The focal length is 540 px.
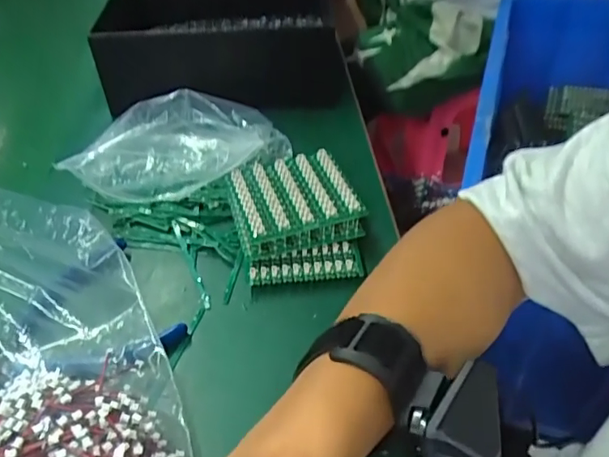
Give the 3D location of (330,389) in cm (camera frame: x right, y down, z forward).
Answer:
(1.1, 7.0, 23.3)

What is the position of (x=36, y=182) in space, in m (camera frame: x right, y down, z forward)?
(-0.264, -0.045, 0.529)

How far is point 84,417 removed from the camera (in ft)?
0.885

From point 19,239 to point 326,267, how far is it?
0.654 ft

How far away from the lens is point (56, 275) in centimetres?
33.2

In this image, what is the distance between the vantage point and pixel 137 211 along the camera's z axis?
0.439 metres

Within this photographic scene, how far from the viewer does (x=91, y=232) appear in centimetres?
38.0

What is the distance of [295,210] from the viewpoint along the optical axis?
1.299 feet

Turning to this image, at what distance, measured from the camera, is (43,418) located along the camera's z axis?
26.2cm

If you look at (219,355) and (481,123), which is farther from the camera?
(481,123)

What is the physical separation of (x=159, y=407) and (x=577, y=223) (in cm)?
24.9

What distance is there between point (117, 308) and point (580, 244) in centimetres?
28.8

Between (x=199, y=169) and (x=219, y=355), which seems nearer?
(x=219, y=355)

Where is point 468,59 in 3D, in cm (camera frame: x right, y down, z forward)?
(35.8, -36.8, 116.9)

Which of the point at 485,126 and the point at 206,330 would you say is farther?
the point at 485,126

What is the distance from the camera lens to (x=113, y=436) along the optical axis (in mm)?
270

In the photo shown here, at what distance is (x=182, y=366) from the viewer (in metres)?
0.341

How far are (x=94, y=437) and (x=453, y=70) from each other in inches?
44.78

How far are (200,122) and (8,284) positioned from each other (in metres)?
0.210

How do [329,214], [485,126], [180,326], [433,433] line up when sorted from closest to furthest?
[433,433] < [180,326] < [329,214] < [485,126]

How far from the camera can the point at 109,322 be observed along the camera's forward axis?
35.5cm

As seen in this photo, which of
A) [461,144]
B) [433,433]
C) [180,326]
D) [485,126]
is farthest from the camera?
[461,144]

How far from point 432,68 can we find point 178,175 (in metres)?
0.841
